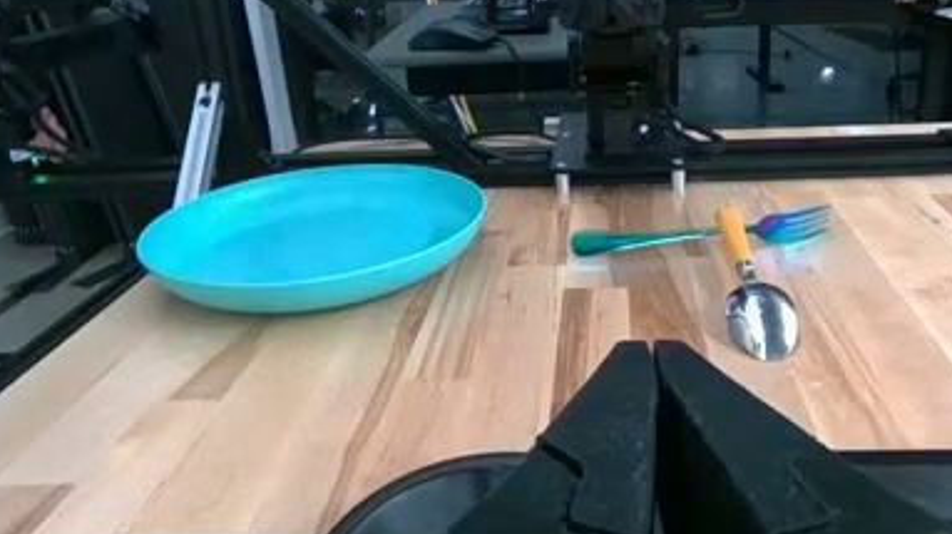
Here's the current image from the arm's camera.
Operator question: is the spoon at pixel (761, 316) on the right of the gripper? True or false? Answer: true
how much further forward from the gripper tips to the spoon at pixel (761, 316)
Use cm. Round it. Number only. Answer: 34
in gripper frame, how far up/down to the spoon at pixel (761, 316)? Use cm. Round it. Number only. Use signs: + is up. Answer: -16
